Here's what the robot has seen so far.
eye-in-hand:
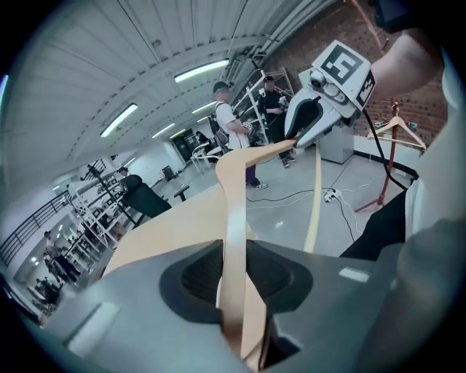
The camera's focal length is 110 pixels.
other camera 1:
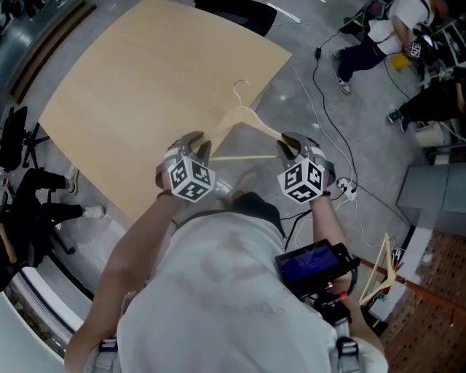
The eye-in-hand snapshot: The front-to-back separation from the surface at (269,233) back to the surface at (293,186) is 42 centimeters.
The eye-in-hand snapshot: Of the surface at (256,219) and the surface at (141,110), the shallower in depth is the surface at (256,219).
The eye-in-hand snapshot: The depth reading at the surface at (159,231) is 52 centimeters.
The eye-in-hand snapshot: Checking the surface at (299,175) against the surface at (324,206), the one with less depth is the surface at (324,206).
